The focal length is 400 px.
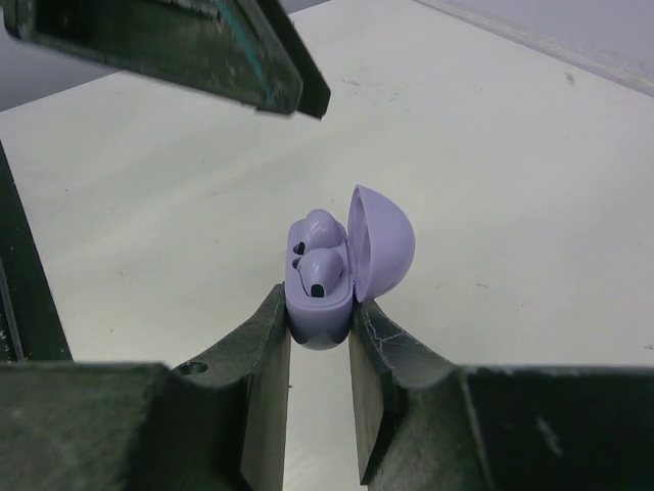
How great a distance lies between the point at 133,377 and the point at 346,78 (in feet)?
1.93

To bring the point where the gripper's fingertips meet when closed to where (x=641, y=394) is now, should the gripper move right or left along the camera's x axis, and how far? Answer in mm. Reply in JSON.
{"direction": "right", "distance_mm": 28}

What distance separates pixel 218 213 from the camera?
40.7cm

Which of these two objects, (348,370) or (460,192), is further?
(460,192)

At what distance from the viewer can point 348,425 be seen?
27.2 centimetres

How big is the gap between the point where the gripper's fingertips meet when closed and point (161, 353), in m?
0.22

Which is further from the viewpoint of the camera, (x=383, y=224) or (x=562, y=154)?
(x=562, y=154)

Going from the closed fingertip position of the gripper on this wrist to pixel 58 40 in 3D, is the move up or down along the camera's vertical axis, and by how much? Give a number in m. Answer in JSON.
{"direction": "up", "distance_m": 0.080}

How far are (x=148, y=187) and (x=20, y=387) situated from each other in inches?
17.56

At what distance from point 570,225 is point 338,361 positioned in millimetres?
257

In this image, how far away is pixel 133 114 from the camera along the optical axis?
0.53m

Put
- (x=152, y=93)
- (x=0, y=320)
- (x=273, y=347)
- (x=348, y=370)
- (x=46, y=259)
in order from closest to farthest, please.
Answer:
(x=273, y=347)
(x=348, y=370)
(x=0, y=320)
(x=46, y=259)
(x=152, y=93)

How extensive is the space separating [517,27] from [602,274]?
0.45 m

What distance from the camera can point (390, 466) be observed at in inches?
2.72

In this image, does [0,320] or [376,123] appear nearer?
[0,320]

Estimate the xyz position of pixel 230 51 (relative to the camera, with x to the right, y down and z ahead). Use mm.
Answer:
(-30, -60, 123)

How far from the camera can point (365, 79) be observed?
0.56m

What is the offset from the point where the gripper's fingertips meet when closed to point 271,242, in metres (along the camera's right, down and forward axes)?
(-0.051, -0.021, 0.229)

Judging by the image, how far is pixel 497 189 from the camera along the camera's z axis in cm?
40.9

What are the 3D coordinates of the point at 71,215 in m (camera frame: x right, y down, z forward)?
(-0.269, -0.033, 0.416)

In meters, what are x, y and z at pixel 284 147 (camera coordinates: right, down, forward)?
(-0.050, -0.116, 0.469)

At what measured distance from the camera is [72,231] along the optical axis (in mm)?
401

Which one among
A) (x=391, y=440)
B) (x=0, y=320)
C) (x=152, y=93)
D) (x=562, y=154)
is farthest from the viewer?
(x=152, y=93)

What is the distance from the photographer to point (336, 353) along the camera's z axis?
0.30m

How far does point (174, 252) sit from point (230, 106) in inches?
9.73

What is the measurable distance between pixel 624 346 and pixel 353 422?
21.3 cm

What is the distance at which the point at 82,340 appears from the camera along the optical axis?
32.4 cm
